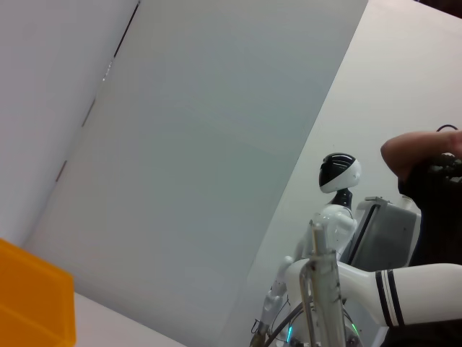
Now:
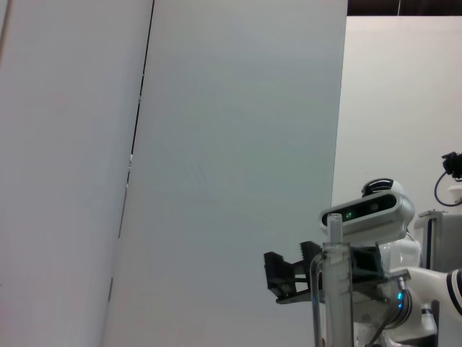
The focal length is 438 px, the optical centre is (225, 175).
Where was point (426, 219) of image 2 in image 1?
[370, 203]
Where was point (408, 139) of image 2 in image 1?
[381, 126]
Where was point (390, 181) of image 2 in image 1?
[352, 158]
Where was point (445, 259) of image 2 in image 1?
[374, 242]
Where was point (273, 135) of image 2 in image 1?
[265, 75]
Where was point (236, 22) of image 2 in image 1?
out of view
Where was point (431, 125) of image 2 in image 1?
[407, 119]
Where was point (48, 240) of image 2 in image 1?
[11, 103]
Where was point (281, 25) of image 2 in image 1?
out of view
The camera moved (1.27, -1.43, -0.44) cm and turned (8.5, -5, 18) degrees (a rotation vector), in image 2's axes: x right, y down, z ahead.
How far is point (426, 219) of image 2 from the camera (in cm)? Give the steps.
Match in image 1: (370, 203)
Lens distortion: small
With the camera's turn undone = (370, 203) rotated by (-8.5, 5, -18) degrees = (428, 215)
Shift in y = 215 - 219 = -4 px, too small to triangulate
Depth ≈ 190.9 cm
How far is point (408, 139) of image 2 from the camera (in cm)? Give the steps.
Match in image 1: (381, 126)
Lens distortion: small
With the camera's turn undone = (381, 126) rotated by (-8.5, 5, -18) degrees = (409, 137)
Shift in y = 137 - 139 = -2 px, too small to triangulate
Depth ≈ 280.5 cm
